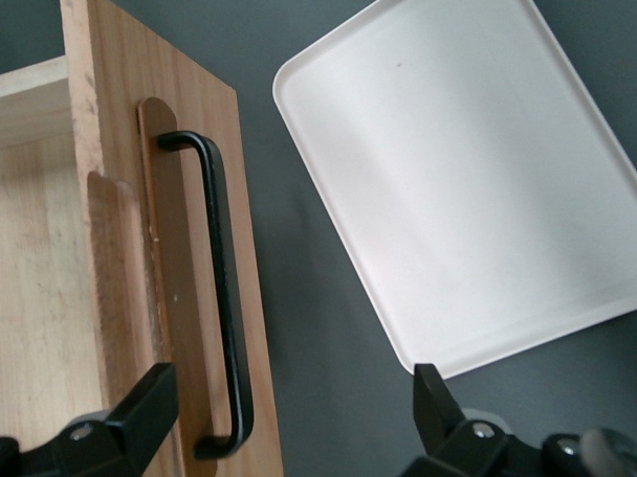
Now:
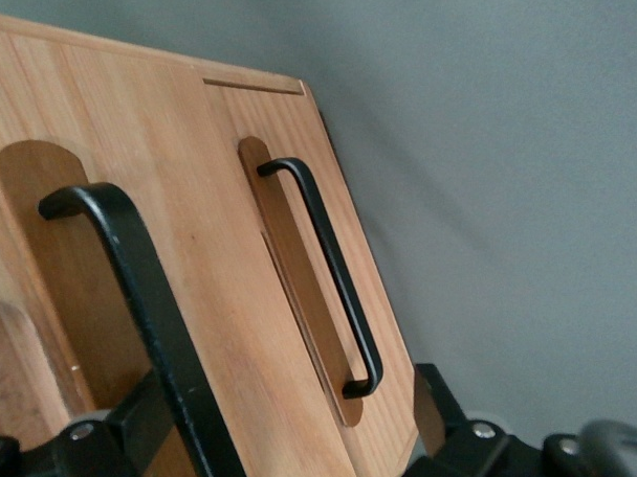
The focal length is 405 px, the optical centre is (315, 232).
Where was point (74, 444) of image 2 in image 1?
on the gripper
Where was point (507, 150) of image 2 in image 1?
hidden
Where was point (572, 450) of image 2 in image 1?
on the gripper
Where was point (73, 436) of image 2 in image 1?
on the gripper
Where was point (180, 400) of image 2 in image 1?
on the gripper
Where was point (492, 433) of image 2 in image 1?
on the gripper
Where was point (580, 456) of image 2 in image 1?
on the gripper
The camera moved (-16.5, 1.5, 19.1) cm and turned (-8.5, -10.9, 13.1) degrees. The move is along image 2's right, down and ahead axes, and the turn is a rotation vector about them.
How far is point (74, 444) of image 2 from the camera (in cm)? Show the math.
Match in image 1: it moves with the camera, so can't triangulate
Depth: about 9.4 cm
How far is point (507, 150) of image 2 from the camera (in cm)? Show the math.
Match in image 1: hidden, so can't triangulate
Depth: about 31.3 cm
